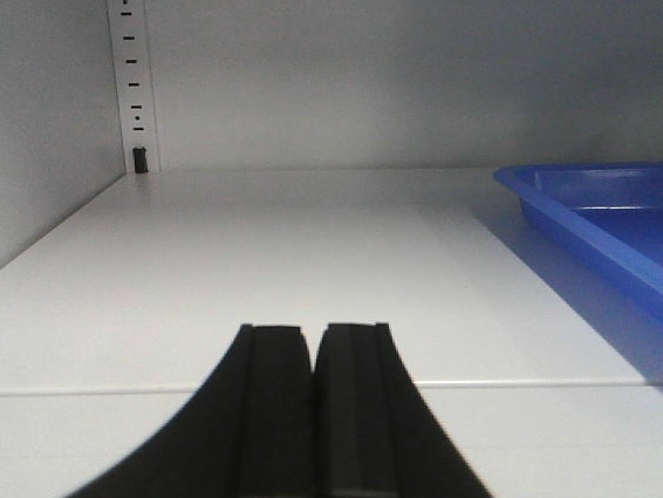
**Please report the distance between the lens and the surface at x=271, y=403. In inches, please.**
3.7 in, roughly.

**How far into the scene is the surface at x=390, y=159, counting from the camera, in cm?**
Its depth is about 54.7 cm.

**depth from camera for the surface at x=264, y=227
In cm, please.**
38.1 cm, roughly.

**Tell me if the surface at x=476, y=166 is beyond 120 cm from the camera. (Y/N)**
N

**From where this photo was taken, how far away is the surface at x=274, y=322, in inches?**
It's roughly 10.2 in from the lens.

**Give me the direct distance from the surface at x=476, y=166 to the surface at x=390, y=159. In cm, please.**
About 8.3 cm, straight-line.

